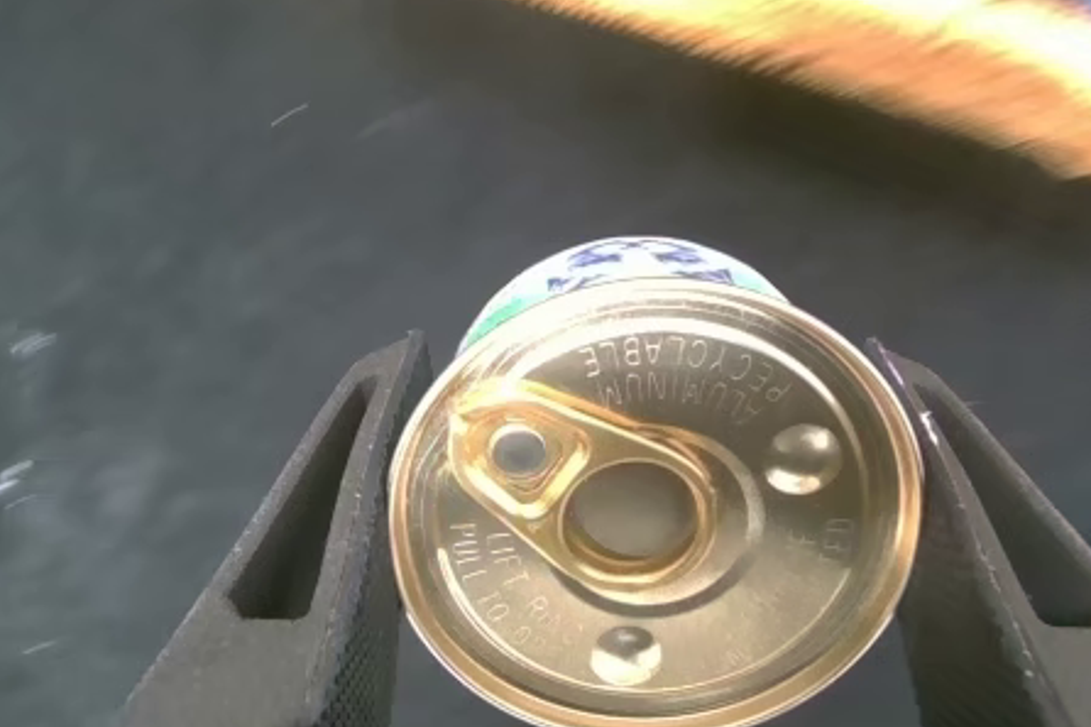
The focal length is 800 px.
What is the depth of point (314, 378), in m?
0.20
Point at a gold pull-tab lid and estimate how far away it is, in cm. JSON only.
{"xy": [654, 529], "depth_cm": 9.8}
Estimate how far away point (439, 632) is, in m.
0.10
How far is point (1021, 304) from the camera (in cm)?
22.2
